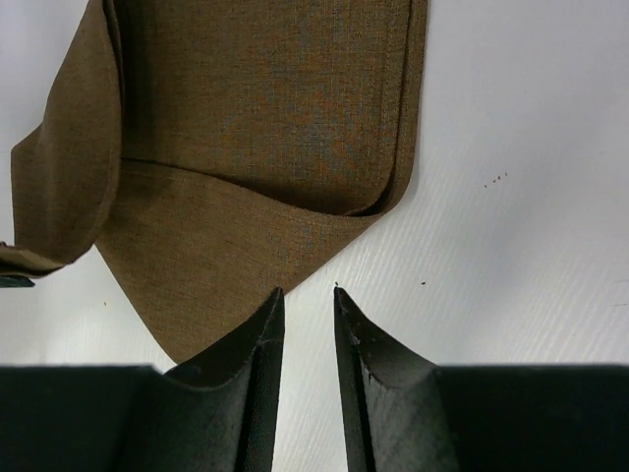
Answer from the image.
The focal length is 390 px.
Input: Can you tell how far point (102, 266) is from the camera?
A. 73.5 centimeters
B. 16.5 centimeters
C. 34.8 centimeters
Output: C
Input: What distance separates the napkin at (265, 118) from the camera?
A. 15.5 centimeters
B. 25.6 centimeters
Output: B
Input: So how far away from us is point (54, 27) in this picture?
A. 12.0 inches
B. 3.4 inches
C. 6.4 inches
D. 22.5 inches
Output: A
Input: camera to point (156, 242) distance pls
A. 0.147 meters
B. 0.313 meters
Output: B
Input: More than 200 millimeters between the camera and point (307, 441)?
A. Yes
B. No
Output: A
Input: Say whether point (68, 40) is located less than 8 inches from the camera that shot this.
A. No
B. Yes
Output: A
